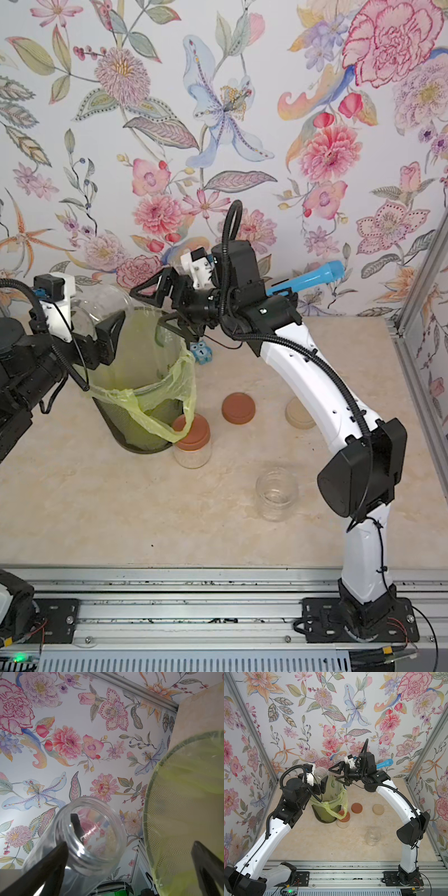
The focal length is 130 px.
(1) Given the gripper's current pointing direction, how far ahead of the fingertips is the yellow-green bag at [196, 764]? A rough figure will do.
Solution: Approx. 143 mm.
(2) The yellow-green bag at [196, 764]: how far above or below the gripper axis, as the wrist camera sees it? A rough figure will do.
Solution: Offset is 12 mm up.
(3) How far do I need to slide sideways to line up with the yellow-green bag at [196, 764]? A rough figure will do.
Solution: Should be 115 mm to the right.
